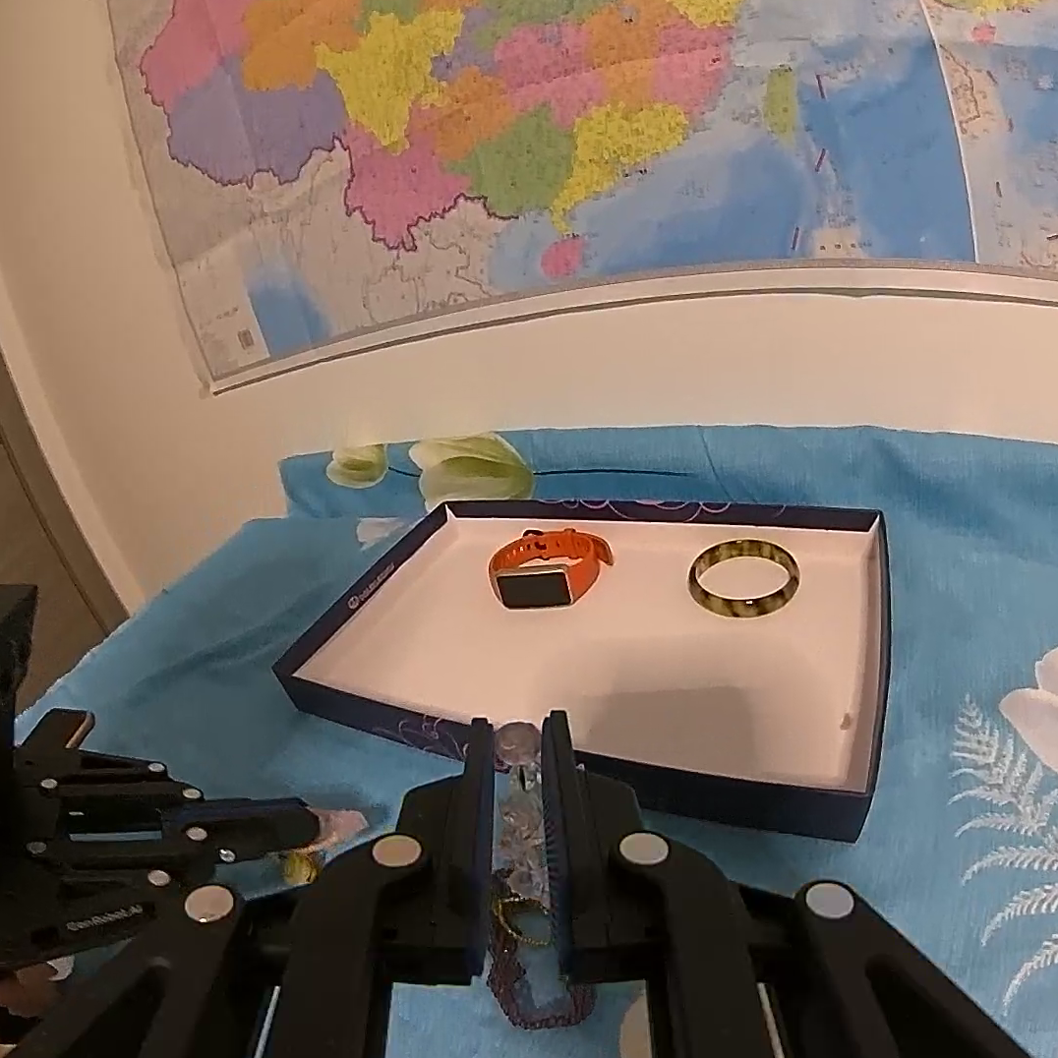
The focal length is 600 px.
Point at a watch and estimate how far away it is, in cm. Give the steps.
Position in the image: (545, 569)
Edges: (489, 572), (609, 564)
Span in pixels = sqrt((609 - 489)^2 + (572 - 564)^2) = 120 px
Actual span: about 7.1 cm
Distance from the camera = focal length * actual span / span in pixels = 600 * 7.1 / 120 = 35.5 cm
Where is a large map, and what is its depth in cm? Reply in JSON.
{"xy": [391, 117], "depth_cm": 35.2}
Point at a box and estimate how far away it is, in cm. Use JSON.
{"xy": [741, 721], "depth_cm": 23.9}
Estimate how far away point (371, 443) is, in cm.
57.6
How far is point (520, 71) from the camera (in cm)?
29.3
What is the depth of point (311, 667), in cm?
33.2
